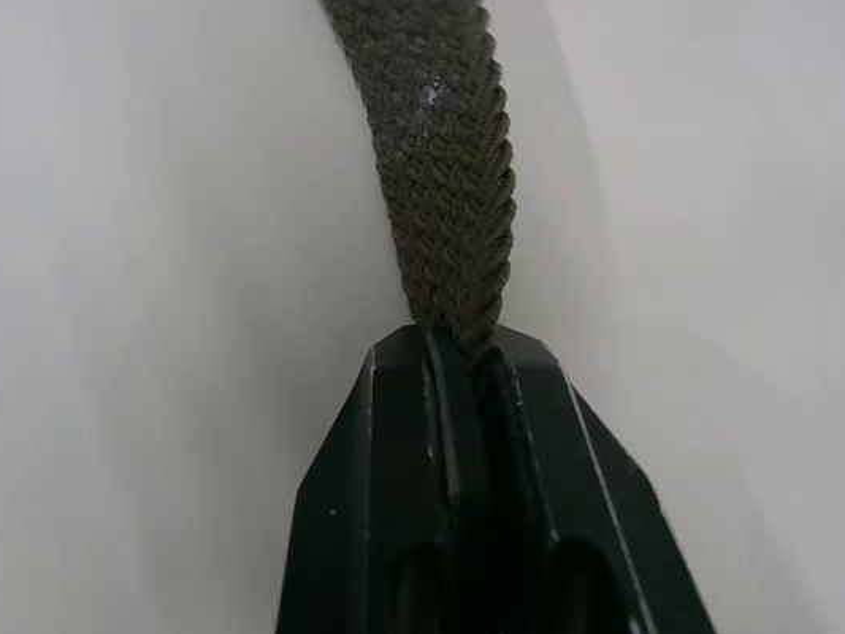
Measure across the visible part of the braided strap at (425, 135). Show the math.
Actual size ~ 1.9 cm
Edges: (376, 150), (503, 112)
Size in the image = sqrt((503 - 376)**2 + (150 - 112)**2) = 133 px
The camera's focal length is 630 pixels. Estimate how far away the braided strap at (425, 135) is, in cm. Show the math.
Distance = focal length * actual size / size in the image = 630 * 1.9 / 133 = 9.0 cm
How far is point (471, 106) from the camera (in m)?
0.09
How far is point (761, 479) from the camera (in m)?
0.10
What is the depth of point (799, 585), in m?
0.09
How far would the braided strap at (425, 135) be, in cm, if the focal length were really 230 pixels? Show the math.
Distance = focal length * actual size / size in the image = 230 * 1.9 / 133 = 3.3 cm
